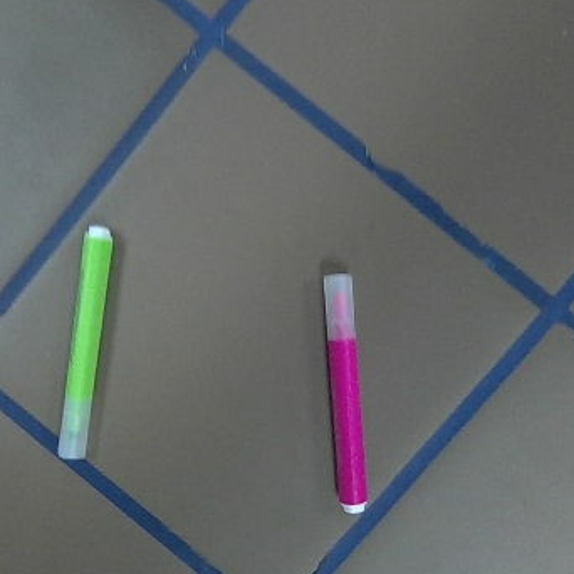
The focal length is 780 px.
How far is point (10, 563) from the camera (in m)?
0.460
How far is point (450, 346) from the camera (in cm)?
42.6
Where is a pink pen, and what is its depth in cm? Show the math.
Location: (344, 383)
Opposite edges: (338, 274), (353, 512)
Span in pixels = sqrt((353 - 338)^2 + (512 - 274)^2) = 238 px
Actual span: about 13.0 cm
Distance from the camera = focal length * actual span / span in pixels = 780 * 13.0 / 238 = 42.6 cm
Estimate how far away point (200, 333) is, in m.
0.438
